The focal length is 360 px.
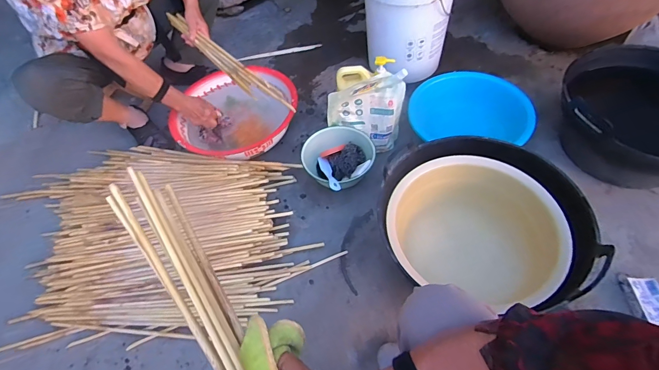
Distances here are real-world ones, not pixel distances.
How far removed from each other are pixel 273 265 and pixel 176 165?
0.430 metres

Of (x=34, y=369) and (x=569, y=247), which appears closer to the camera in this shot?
(x=569, y=247)

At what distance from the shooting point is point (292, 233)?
940 mm

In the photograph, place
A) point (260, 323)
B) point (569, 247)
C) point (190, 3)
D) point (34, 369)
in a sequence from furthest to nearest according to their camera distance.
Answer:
point (190, 3), point (34, 369), point (569, 247), point (260, 323)

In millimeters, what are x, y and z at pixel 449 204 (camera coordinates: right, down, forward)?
(280, 44, 837)

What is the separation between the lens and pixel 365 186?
0.993 meters

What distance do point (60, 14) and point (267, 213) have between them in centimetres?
64.9

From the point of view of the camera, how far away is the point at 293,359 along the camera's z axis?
15.85 inches

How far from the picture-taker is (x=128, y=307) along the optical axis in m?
0.846

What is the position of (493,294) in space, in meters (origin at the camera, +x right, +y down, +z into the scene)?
(0.342, 0.228, 0.756)

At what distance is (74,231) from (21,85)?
1.199ft

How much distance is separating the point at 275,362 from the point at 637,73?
3.336ft

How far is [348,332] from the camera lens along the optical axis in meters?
0.788

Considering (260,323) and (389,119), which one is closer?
(260,323)

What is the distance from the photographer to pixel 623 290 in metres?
0.737

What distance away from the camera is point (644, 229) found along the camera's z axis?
2.612 ft

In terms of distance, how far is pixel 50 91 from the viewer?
82.4 cm

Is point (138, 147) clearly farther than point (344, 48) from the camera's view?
No

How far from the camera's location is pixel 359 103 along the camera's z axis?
0.965 m

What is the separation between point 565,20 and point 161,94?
3.824 ft

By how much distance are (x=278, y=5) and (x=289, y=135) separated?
2.434ft

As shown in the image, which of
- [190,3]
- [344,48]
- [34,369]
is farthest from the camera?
[344,48]

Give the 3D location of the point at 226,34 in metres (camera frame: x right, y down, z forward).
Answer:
(-0.428, -0.624, 1.469)
